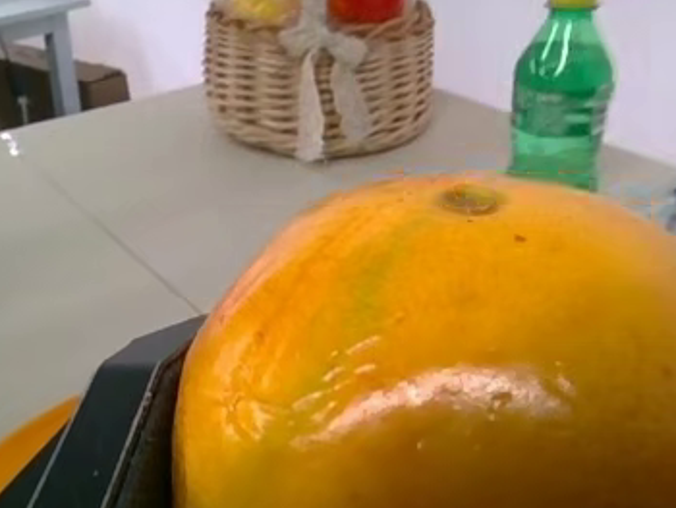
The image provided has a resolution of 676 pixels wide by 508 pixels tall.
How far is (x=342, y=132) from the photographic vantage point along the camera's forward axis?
0.628 metres

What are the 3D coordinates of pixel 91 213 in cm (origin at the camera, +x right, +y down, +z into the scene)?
(-18.5, -3.0, 57.3)

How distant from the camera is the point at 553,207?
76 millimetres

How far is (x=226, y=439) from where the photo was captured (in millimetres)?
66

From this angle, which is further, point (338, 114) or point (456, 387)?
point (338, 114)

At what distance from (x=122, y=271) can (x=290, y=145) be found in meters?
0.199

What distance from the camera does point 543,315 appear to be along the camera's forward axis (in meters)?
0.064

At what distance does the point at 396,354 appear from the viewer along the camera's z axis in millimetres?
63

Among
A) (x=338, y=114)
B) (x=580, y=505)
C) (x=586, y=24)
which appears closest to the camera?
(x=580, y=505)

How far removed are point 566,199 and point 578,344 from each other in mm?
21

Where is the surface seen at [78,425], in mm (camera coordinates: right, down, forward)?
(-24, 16, 70)

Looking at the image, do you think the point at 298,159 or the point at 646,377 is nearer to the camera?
the point at 646,377

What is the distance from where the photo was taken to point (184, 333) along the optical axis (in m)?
0.086

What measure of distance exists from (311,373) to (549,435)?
0.065 feet

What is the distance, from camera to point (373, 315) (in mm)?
66

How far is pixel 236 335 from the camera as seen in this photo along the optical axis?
0.232 feet

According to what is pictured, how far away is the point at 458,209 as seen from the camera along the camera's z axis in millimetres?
75

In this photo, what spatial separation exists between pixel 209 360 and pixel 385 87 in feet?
1.951

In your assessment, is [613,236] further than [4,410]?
No

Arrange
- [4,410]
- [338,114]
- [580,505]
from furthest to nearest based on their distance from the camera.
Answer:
[338,114] → [4,410] → [580,505]

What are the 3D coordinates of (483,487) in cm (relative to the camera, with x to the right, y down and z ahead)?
(1.2, 1.8, 5.9)

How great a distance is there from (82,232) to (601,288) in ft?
1.708
